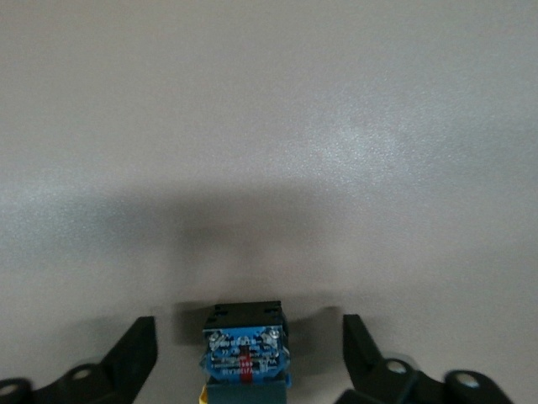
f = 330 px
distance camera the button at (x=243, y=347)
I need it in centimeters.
12.9
